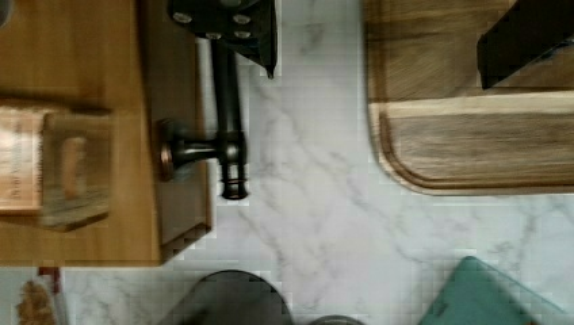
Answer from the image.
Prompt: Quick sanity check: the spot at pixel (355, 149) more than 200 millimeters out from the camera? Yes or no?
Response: yes

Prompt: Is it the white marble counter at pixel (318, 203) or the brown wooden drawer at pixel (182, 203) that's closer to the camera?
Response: Should be the brown wooden drawer.

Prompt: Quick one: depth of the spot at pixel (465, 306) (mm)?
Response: Its depth is about 356 millimeters.

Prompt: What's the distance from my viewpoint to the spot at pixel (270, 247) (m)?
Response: That's 0.426 meters.

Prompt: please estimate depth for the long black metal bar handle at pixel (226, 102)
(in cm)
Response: The long black metal bar handle at pixel (226, 102) sits about 33.5 centimeters away.

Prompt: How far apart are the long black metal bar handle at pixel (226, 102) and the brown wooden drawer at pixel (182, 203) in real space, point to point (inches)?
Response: Roughly 3.8 inches in a straight line.

